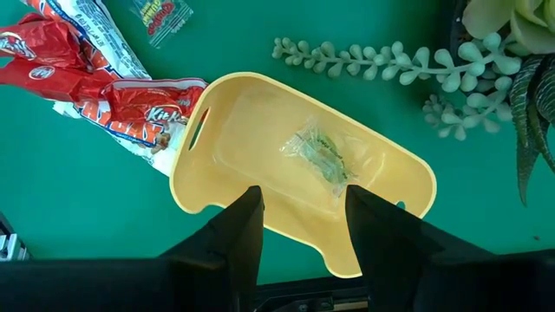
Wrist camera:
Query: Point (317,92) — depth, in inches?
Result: 8.1 inches
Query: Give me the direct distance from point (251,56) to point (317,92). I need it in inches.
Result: 2.1 inches
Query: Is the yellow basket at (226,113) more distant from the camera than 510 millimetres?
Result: no
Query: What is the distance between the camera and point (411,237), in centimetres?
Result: 6.5 centimetres
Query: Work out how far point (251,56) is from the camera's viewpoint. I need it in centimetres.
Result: 20.0 centimetres
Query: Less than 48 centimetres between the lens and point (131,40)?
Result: yes
